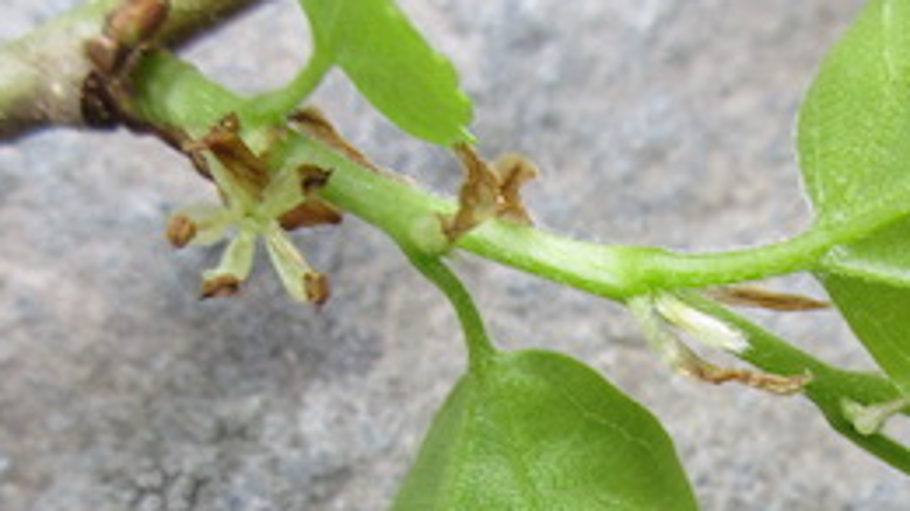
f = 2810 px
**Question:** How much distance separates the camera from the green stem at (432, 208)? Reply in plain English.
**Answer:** 9.0 cm, roughly.

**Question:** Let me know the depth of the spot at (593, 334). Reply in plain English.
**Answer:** 11.1 cm or so.

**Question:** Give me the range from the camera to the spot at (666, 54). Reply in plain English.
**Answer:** It's roughly 11.7 cm from the lens.

